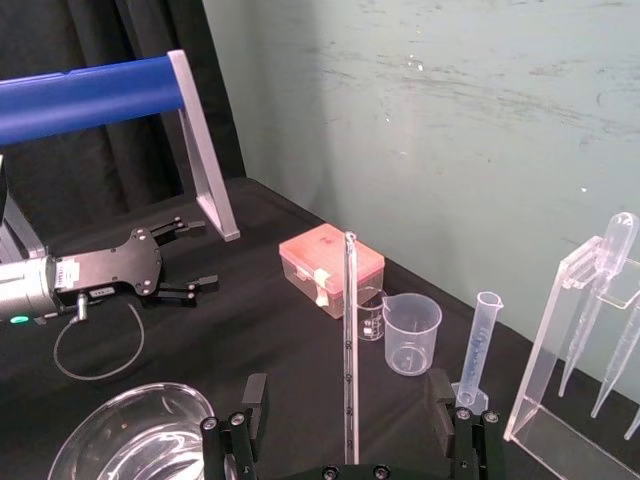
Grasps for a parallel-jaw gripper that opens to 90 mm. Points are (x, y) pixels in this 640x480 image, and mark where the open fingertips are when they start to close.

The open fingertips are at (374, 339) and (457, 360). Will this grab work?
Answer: No

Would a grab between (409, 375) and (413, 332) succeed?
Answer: Yes

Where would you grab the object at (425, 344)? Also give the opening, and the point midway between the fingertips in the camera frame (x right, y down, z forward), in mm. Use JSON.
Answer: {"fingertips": [[381, 368], [446, 332]], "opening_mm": 80, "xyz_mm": [88, 100, 380]}

